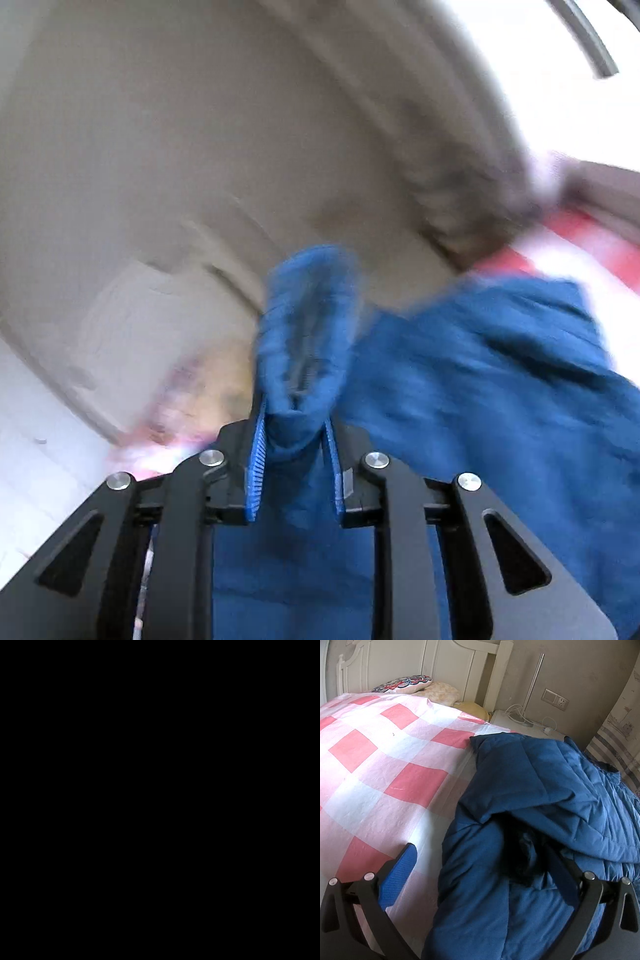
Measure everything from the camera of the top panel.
Question: nearer the camera? pixel x=146, y=208 or the blue padded jacket at x=488, y=385
Answer: blue padded jacket at x=488, y=385

Question: What's the camera depth reading for pixel x=101, y=172 in meters? Number only.
Answer: 0.889

Question: Camera distance of pixel x=510, y=298 in meters? Number only.
Answer: 0.230

Question: The blue padded jacket at x=488, y=385 to pixel x=510, y=298, how far in meters? Number only.
Answer: 0.087

Question: Along the optical axis, what's the offset from pixel x=352, y=157 to pixel x=236, y=334 in meters? Number only.
Answer: 0.326

Question: Estimate depth: pixel x=355, y=247. In meters, please. Number only.
Answer: 1.029

Question: So how far away from us is pixel x=56, y=366 in this picture in meters? Number only.
Answer: 1.460

